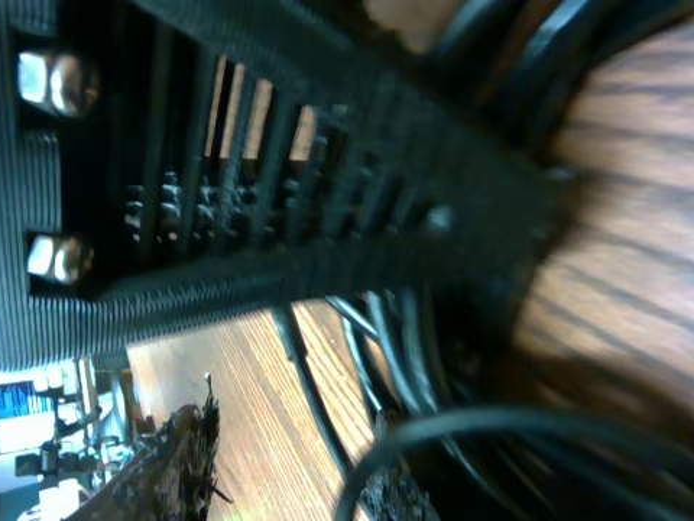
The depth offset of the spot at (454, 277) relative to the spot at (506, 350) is -0.9 inches.
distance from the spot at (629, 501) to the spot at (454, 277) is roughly 1.8 inches
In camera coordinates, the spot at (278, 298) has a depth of 2.4 inches.
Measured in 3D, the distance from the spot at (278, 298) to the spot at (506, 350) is 2.1 inches.
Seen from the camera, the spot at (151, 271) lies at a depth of 2.2 inches.
